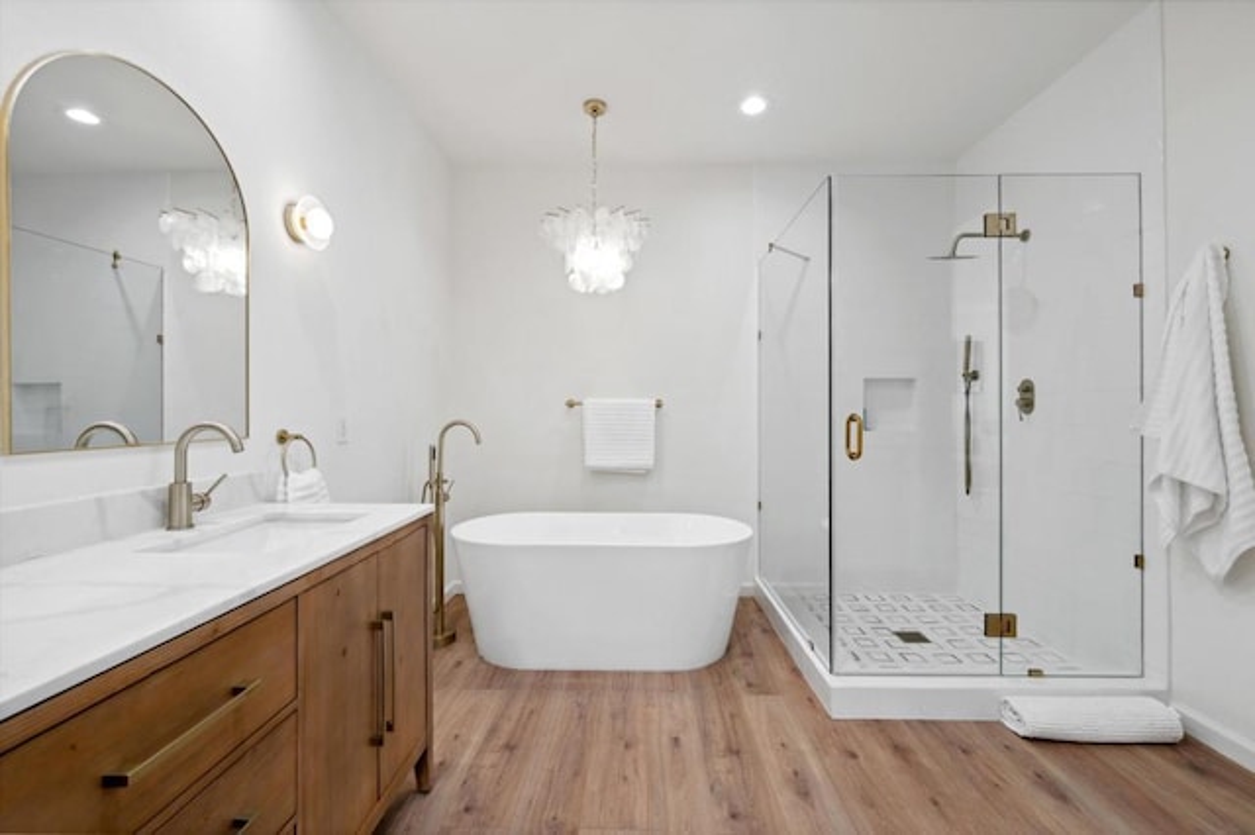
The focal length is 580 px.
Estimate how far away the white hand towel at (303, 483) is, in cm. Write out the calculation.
Edge pixels: (276, 490), (328, 490)
Real size ≈ 15.8 cm
Size in the image = 328 - 276 = 52 px
Distance from the camera = focal length * real size / size in the image = 580 * 15.8 / 52 = 176.2 cm
